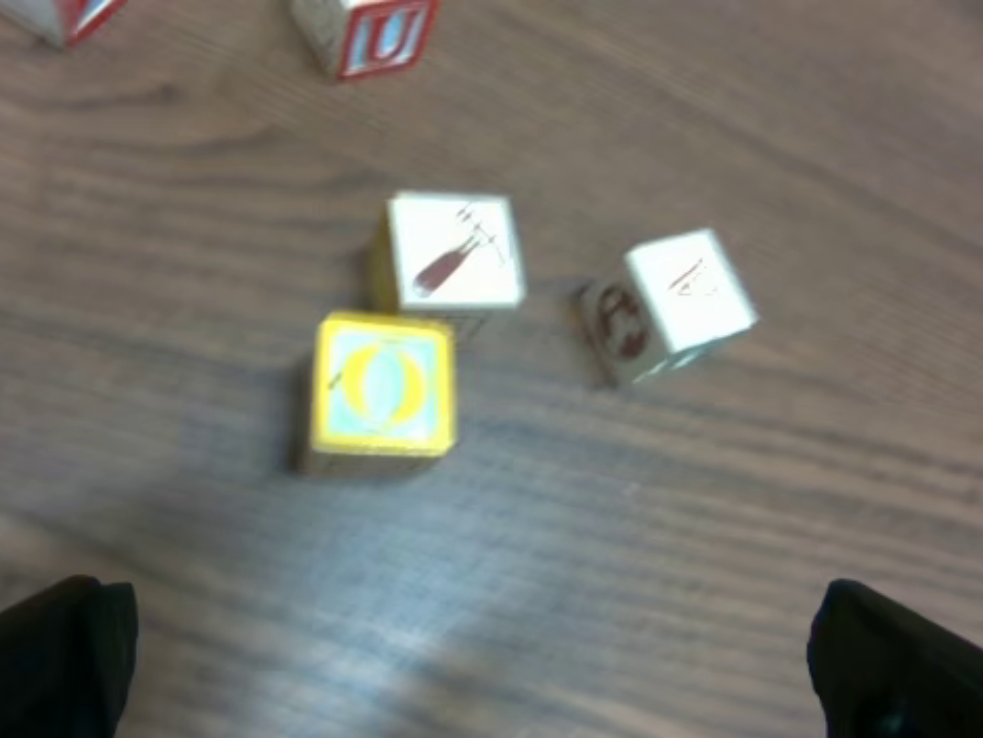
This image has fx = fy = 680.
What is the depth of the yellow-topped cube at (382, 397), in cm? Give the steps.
Actual size: about 3.0 cm
Opposite edges: (313, 391), (453, 404)
Size in the image = sqrt((453 - 313)^2 + (404 - 391)^2) = 141 px
Depth = focal length * actual size / size in the image = 680 * 3.0 / 141 = 14.5 cm
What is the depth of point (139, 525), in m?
0.152
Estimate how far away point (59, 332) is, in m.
0.161
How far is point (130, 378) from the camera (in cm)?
16.2
